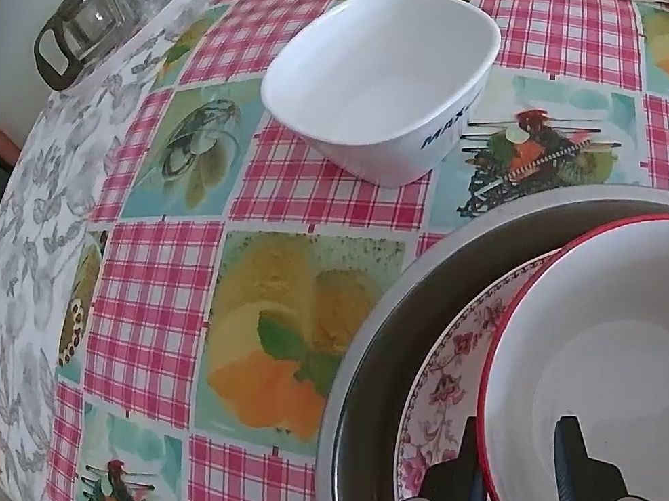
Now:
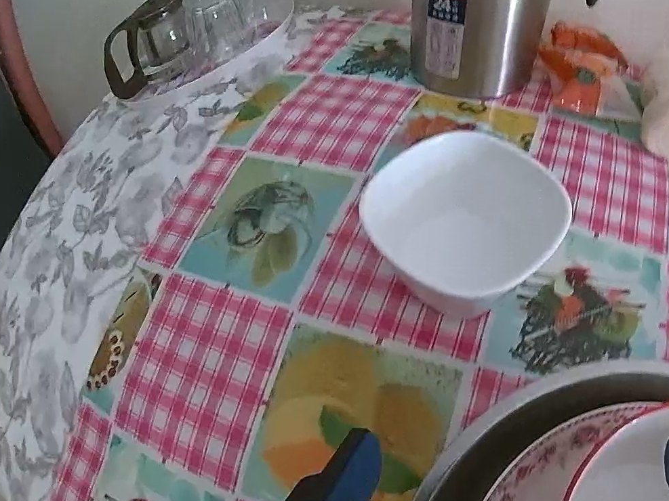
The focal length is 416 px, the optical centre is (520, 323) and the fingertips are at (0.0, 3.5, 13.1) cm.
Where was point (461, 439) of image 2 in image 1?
[381, 306]
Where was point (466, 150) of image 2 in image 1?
[380, 6]
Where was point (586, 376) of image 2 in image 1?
[532, 210]
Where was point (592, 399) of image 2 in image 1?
[547, 239]
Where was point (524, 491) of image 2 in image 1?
[473, 370]
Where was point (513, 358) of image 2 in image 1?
[462, 217]
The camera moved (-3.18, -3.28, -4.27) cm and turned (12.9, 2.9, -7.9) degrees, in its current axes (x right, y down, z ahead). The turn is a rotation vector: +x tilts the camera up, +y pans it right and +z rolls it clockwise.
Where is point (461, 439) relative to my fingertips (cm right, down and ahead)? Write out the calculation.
In image 1: (381, 306)
Lens distortion: small
Without the rotation = (381, 306) rotated by (-12.9, -2.9, 7.9) degrees = (353, 380)
Parallax in x = 353 - 461 = -108 px
Pixels from centre = 353 - 520 = -167 px
Depth = (focal length * move right - pixels from centre * move ahead) / parallax = (416 * (-3.18) - (-167) * (-4.27)) / (-108) = (-1322.88 - 713.09) / (-108) = -2035.97 / (-108) = 18.9 cm
Right of the camera ≈ -2.7 cm
Down from the camera ≈ 5.4 cm
Offset = (right, down, depth) - fingertips = (-2.7, 5.4, 18.9) - (0.0, 3.5, 13.1) = (-2.7, 1.9, 5.8) cm
Between the fingers? no
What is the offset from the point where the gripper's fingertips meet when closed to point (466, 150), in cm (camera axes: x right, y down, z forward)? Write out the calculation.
In image 1: (380, 6)
Lens distortion: too large to triangulate
Estimated depth ≈ 25.1 cm
Right of the camera ≈ -3.4 cm
Down from the camera ≈ -11.2 cm
Offset = (right, down, depth) - fingertips = (-3.4, -11.2, 25.1) - (0.0, 3.5, 13.1) = (-3.4, -14.7, 12.0) cm
Between the fingers? no
